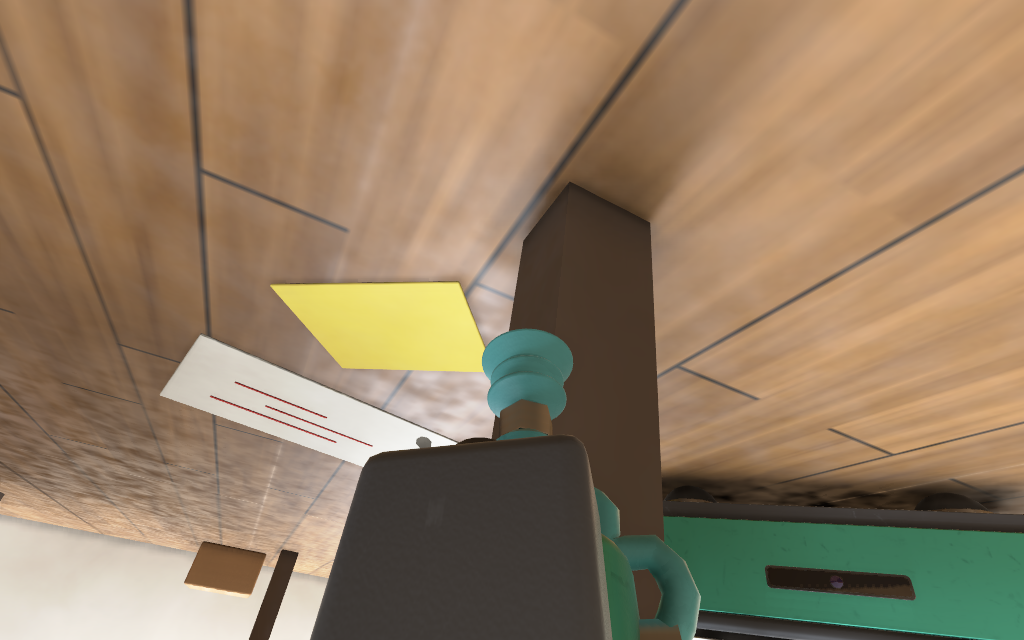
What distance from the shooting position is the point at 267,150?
30.5 cm

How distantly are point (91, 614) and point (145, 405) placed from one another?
6.911 ft

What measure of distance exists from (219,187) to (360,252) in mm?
101

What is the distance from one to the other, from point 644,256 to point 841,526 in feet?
1.622

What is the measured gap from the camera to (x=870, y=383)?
42.8 cm

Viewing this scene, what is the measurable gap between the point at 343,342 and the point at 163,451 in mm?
682

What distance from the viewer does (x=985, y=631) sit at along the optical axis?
0.483 meters

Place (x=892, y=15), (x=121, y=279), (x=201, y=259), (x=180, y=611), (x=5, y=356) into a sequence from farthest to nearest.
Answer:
1. (x=180, y=611)
2. (x=5, y=356)
3. (x=121, y=279)
4. (x=201, y=259)
5. (x=892, y=15)

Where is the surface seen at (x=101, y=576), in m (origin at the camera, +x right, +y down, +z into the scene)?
(-1.761, 1.100, 2.114)

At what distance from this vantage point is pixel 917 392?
43.0 centimetres

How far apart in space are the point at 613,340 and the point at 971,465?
54.8 centimetres

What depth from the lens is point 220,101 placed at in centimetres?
28.1

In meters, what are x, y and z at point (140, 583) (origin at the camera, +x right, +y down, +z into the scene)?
(-1.627, 1.154, 2.158)

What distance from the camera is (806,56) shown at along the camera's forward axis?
22.2cm

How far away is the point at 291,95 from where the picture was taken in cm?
27.2

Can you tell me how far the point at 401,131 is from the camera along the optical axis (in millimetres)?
281

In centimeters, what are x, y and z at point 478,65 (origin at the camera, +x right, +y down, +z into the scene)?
(-1.7, -12.6, 24.4)

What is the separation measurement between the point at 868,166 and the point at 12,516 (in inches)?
120.48

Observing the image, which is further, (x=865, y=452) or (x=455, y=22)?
(x=865, y=452)

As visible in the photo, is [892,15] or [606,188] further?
[606,188]

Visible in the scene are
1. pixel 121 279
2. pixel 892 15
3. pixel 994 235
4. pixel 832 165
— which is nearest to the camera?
pixel 892 15

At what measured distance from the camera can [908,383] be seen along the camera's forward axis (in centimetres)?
42.1

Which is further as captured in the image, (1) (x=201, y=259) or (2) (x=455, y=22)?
(1) (x=201, y=259)
